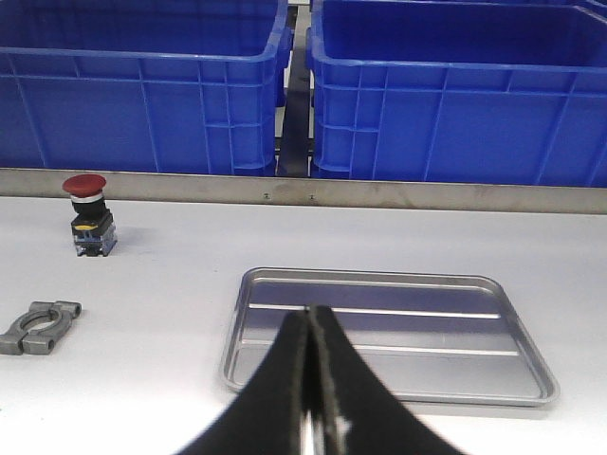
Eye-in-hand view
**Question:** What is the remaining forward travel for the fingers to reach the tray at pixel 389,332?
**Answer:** 22.5 cm.

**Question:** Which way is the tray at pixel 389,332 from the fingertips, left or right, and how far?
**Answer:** 6.7 cm right, approximately.

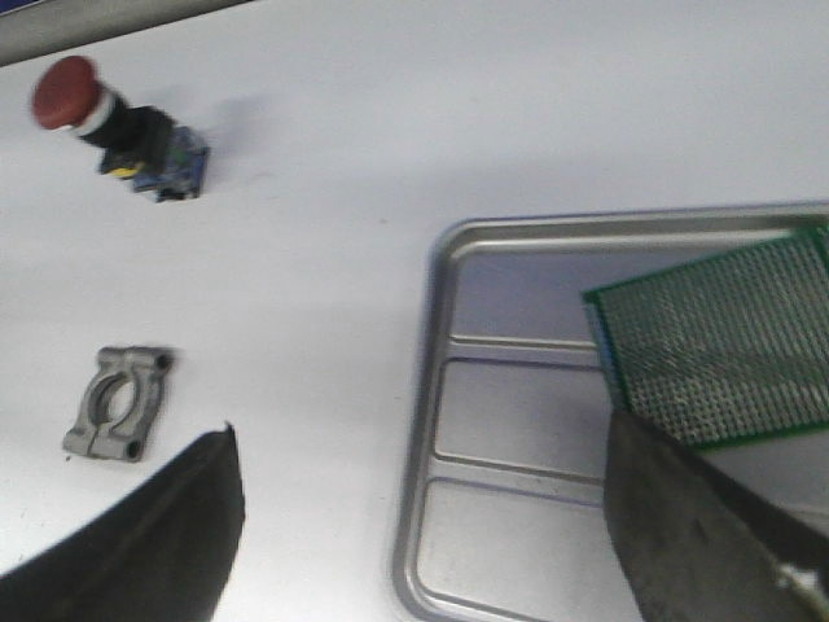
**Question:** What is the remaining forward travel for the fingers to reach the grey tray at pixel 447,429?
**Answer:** 10.4 cm.

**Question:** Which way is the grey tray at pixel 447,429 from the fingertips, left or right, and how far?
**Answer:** 1.0 cm right, approximately.

